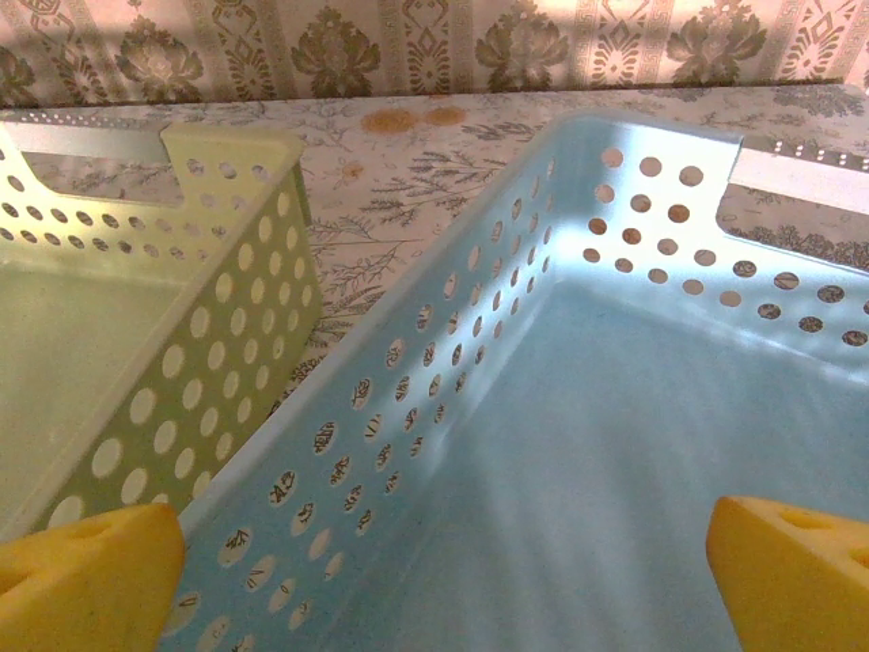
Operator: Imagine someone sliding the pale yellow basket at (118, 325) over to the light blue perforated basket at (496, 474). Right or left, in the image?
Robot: right
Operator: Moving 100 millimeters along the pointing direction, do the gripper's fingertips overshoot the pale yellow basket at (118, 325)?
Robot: no
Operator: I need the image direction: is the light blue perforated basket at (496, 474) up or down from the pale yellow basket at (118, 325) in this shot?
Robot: down
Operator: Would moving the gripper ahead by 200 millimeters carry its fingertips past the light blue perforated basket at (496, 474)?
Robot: yes
